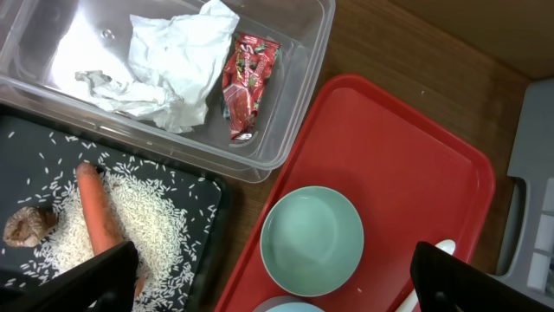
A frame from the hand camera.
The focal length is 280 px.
Estimate the left/right move needed to align the gripper with the brown scrap. Measure in millimetres. A rough figure will do. Say it as you would aloud. -> Left two hundred thirty-nine millimetres.
How would the gripper need to translate, in its own coordinates, for its tips to touch the red wrapper in millimetres? A rough figure will do. Say it as you would aloud. -> Left thirty-four millimetres, up six millimetres, forward two hundred fifty-seven millimetres.
How far laterally do the gripper fingers have to travel to be aligned with the black tub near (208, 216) in millimetres? A rough figure will do. Say it as you would aloud. -> Left eighty millimetres.
How far is the black tub beyond where the jaws currently end, along the gripper axis in millimetres? A rough figure will do. Say it as you would aloud. -> One hundred ninety-three millimetres.
From the end effector's own viewpoint, up or down to point at the crumpled tissue? -> Up.
What is the remaining forward travel for the fingers to reach the brown scrap in millimetres? A rough figure will do. Say it as you would aloud. -> One hundred thirty-six millimetres.
